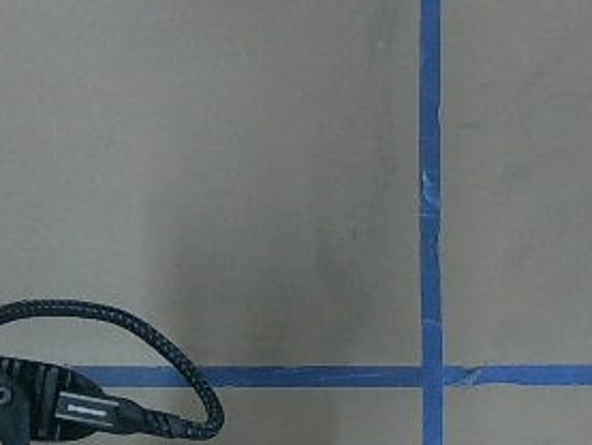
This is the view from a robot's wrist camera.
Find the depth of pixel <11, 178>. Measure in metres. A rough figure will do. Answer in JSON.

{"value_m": 0.50}

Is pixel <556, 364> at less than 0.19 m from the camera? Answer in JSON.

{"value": false}

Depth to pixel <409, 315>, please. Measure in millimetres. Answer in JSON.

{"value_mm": 475}

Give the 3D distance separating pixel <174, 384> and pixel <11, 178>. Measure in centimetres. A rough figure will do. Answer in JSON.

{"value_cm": 13}

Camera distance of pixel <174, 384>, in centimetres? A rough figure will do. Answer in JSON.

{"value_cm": 48}

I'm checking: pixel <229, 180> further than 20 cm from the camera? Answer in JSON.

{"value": true}

